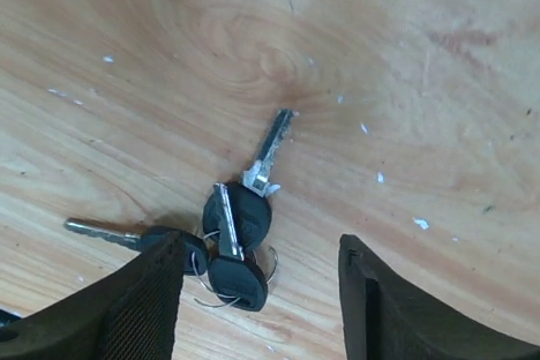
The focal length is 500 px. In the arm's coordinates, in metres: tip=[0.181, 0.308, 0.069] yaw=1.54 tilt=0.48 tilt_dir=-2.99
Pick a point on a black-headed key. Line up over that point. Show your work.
Black-headed key: pixel (252, 190)
Going straight down, the gripper lands at: (279, 183)
Error right in the image ≈ -0.010 m
Error up in the image ≈ -0.001 m
Image right, in the arm's axes = (cos(yaw), sin(yaw)) = (cos(1.54), sin(1.54)) = (0.031, 1.000)
Image up, in the arm's axes = (-sin(yaw), cos(yaw)) = (-1.000, 0.031)
Move = error right * image right + error up * image up = -0.010 * (0.031, 1.000) + (-0.001) * (-1.000, 0.031) = (0.001, -0.010) m
Goal = tip + move = (0.181, 0.308) + (0.001, -0.010) = (0.182, 0.298) m
Length of the move = sqrt(0.001^2 + (-0.010)^2) = 0.010 m
Lined up before the move (within 0.02 m)? 0.010 < 0.02, so yes
